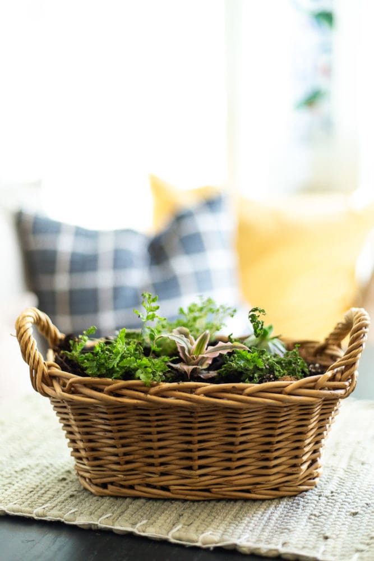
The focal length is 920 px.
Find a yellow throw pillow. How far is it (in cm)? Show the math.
Position in the image: (174, 199)
Edge pixels: (153, 205), (218, 189)
Size in the image = sqrt((218 - 153)^2 + (205 - 189)^2) = 67 px
Physical size: about 15.2 cm
Distance from the camera = focal length * physical size / size in the image = 920 * 15.2 / 67 = 208.7 cm
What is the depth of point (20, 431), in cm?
115.2
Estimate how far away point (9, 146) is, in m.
2.22
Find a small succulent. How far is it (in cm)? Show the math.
Position in the image: (198, 350)
Edge pixels: (158, 337), (246, 349)
Size in the image = sqrt((246 - 158)^2 + (349 - 337)^2) = 89 px
Physical size: about 9.1 cm
Distance from the camera = focal length * physical size / size in the image = 920 * 9.1 / 89 = 94.1 cm
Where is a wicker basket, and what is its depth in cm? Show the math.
Position in the image: (198, 423)
Edge pixels: (63, 426), (332, 417)
Size in the image = sqrt((332 - 63)^2 + (426 - 417)^2) = 269 px
Physical size: about 26.8 cm
Distance from the camera = focal length * physical size / size in the image = 920 * 26.8 / 269 = 91.7 cm
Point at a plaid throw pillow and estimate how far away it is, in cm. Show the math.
Position in the image: (128, 268)
Edge pixels: (29, 278), (234, 256)
Size in the image = sqrt((234 - 29)^2 + (278 - 256)^2) = 206 px
Physical size: about 40.4 cm
Distance from the camera = focal length * physical size / size in the image = 920 * 40.4 / 206 = 180.4 cm
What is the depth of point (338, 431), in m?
1.12
